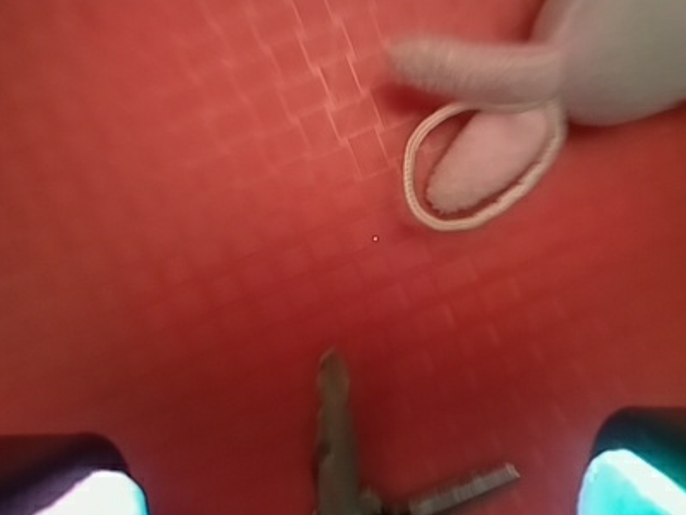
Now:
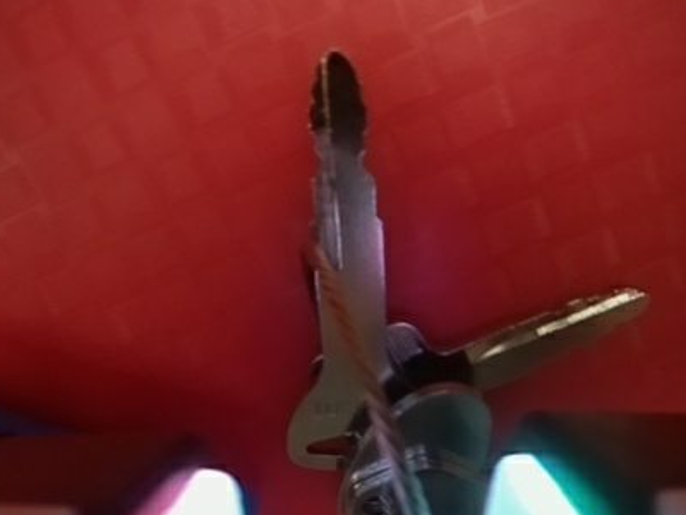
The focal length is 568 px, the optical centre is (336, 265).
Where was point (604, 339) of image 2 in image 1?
[497, 499]
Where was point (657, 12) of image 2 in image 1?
[512, 311]
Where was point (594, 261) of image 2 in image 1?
[486, 452]
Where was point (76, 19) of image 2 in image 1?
[175, 317]
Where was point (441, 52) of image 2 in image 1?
[388, 336]
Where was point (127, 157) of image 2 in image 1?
[201, 394]
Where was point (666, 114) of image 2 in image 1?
[522, 366]
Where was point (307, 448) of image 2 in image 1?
out of view
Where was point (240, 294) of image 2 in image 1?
[267, 476]
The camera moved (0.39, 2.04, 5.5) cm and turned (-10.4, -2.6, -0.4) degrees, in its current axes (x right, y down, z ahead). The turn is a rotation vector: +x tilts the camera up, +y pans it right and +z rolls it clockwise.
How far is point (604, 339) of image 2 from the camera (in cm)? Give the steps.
Match in image 1: (497, 499)
Lens distortion: small
With the camera's turn undone = (497, 499) rotated by (10.4, 2.6, 0.4) degrees = (514, 389)
Parallax in x = 514 - 604 = -90 px
Pixels from centre = 514 - 336 = 178 px
Depth = (focal length × move right - pixels from centre × move ahead) / parallax = (568 × 0.39 - 178 × 5.5) / (-90) = (221.52 - 979) / (-90) = -757.48 / (-90) = 8.4 cm
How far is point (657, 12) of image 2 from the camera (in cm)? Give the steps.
Match in image 1: (512, 311)
Lens distortion: too large to triangulate
Depth by eye ≈ 7.0 cm
